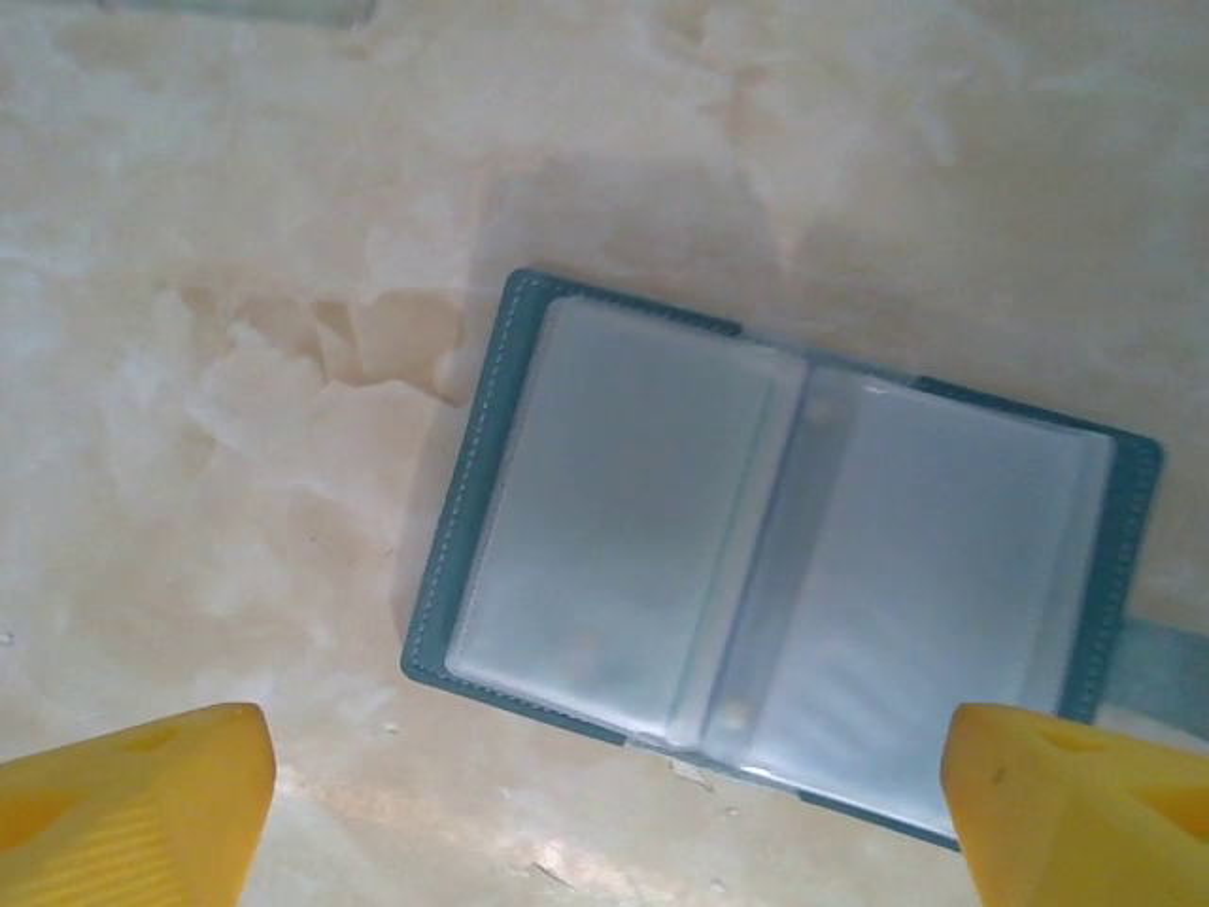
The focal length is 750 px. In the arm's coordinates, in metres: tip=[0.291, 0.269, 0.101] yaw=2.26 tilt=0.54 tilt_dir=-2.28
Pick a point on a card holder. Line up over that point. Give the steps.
Card holder: pixel (775, 548)
Where the gripper would land: (641, 641)
Error right in the picture ≈ 0.031 m
Error up in the picture ≈ 0.021 m
Picture right, in the arm's axes = (cos(yaw), sin(yaw)) = (cos(2.26), sin(2.26)) = (-0.636, 0.772)
Picture up, in the arm's axes = (-sin(yaw), cos(yaw)) = (-0.772, -0.636)
Move = error right × picture right + error up × picture up = 0.031 × (-0.636, 0.772) + 0.021 × (-0.772, -0.636) = (-0.036, 0.011) m
Goal = tip + move = (0.291, 0.269) + (-0.036, 0.011) = (0.255, 0.280) m
Length of the move = √((-0.036)² + 0.011²) = 0.038 m
Lined up before the move (within 0.02 m)? 0.038 ≥ 0.02, so no
